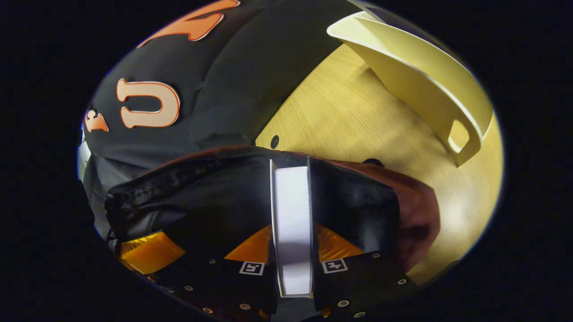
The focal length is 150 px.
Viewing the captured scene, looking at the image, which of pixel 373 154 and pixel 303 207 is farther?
pixel 373 154

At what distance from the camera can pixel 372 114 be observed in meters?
0.229

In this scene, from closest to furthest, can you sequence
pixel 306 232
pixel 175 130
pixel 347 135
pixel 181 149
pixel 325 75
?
pixel 306 232 < pixel 347 135 < pixel 325 75 < pixel 175 130 < pixel 181 149

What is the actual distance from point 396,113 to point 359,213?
8.14 inches

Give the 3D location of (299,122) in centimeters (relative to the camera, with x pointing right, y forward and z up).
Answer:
(3.7, 41.2, 14.3)

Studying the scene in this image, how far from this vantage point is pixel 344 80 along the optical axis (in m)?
0.287

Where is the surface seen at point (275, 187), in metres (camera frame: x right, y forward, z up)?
(-0.010, 0.126, -0.023)

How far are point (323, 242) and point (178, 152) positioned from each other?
29.19 inches

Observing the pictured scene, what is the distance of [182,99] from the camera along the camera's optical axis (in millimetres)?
317

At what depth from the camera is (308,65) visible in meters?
0.362

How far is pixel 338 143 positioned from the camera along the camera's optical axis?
292mm

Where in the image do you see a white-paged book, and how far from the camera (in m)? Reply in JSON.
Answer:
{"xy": [292, 223], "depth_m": 0.114}

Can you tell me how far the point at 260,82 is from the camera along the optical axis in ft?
1.242

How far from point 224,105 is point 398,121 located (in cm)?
49.4

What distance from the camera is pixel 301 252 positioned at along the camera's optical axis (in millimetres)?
104

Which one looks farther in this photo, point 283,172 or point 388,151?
point 388,151

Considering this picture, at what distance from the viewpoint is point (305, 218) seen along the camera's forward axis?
114mm

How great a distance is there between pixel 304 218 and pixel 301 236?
0.065 ft
